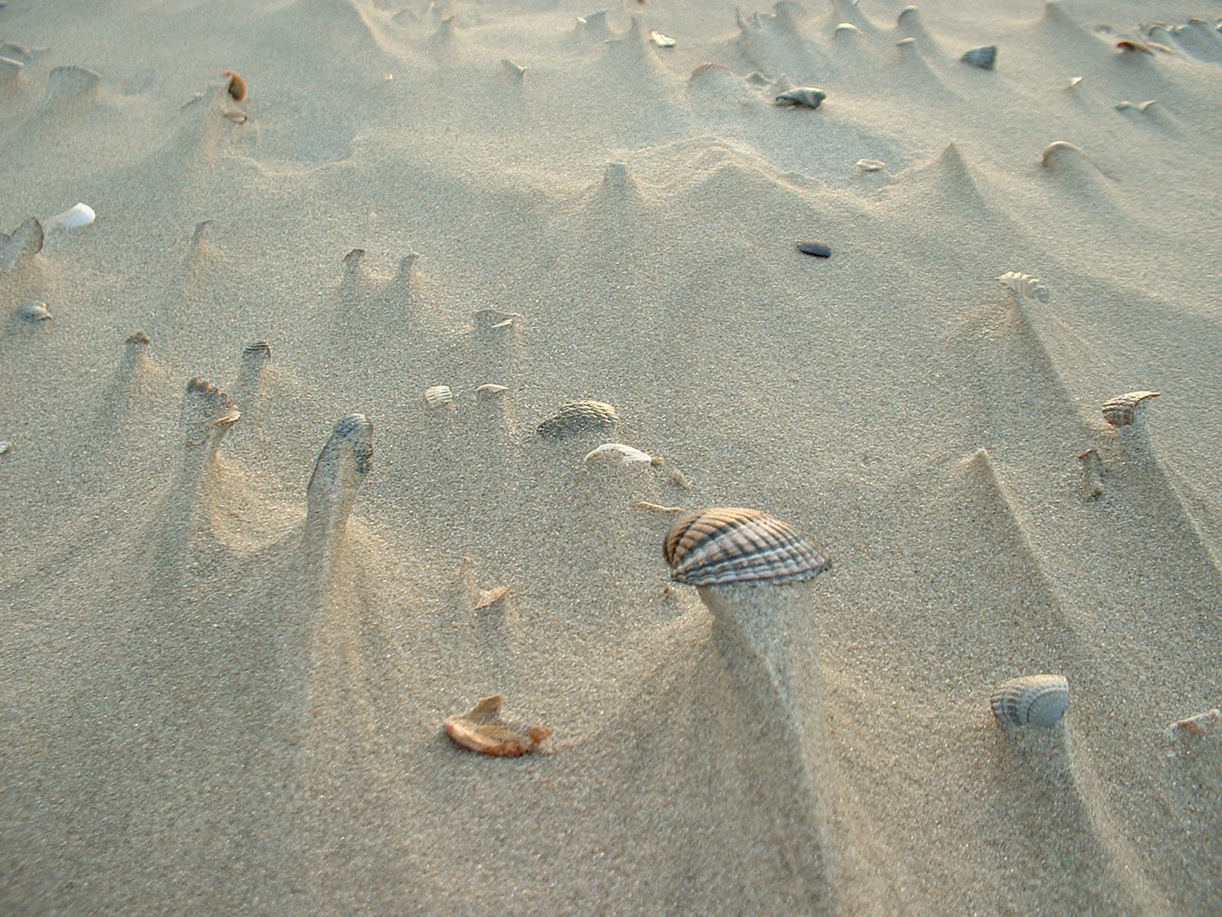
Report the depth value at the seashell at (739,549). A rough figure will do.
It's 0.19 m away.
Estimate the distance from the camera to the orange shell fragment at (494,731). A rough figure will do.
0.19 m.
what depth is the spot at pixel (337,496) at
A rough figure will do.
About 0.23 m from the camera.
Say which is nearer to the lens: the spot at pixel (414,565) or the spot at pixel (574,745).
Should be the spot at pixel (574,745).
